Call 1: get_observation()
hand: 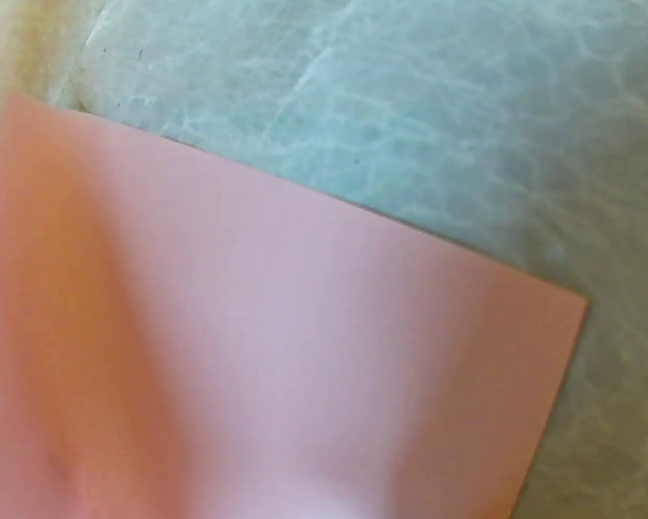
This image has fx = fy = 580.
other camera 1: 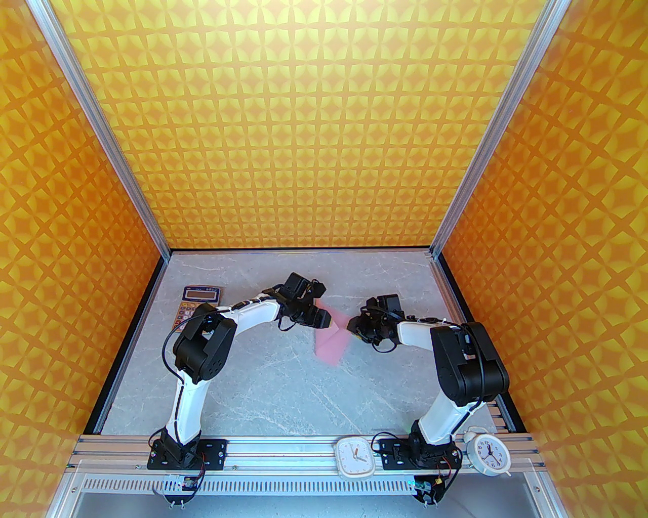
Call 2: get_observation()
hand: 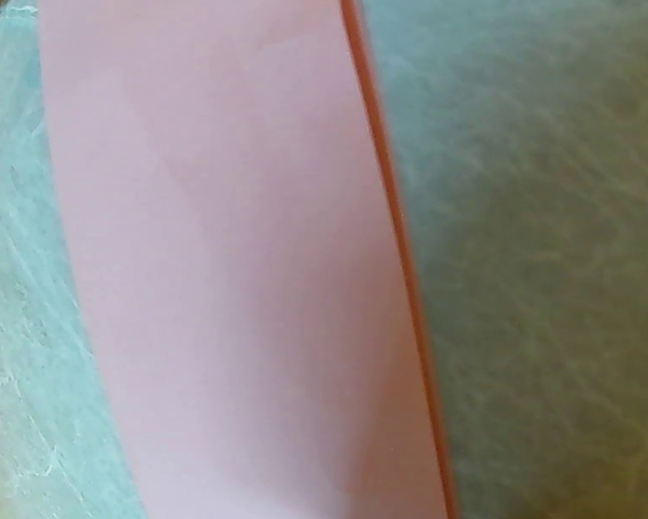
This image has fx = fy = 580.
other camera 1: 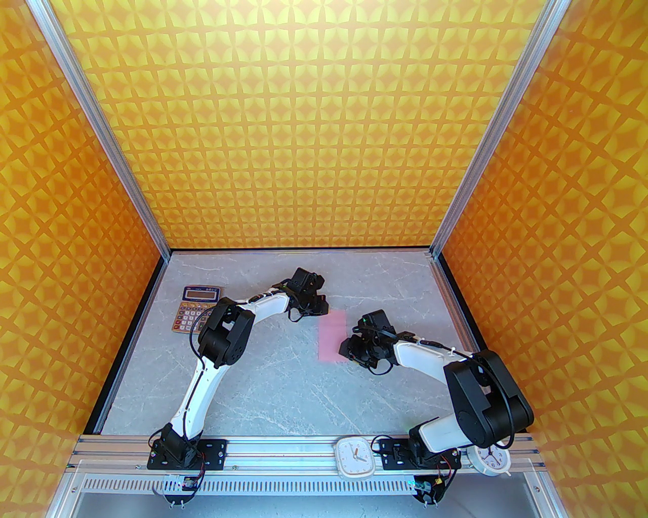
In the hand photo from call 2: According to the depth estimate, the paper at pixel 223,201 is 0.100m from the camera.
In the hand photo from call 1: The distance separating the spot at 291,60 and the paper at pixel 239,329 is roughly 0.053m.
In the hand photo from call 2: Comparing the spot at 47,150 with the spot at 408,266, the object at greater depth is the spot at 47,150.
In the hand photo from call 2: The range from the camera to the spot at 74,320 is 0.150m.
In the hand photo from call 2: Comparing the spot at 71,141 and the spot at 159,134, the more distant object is the spot at 71,141.
